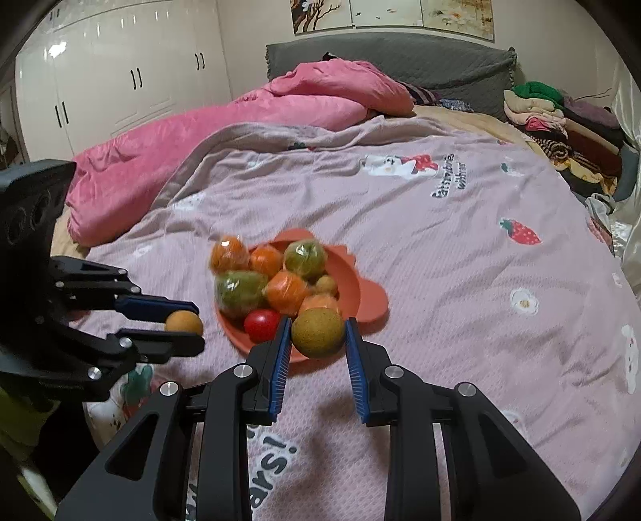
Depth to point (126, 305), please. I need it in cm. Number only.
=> 12.4
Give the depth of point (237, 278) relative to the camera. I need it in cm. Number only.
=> 20.5
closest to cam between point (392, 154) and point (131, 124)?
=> point (392, 154)
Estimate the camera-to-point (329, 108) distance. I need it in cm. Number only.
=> 63.0
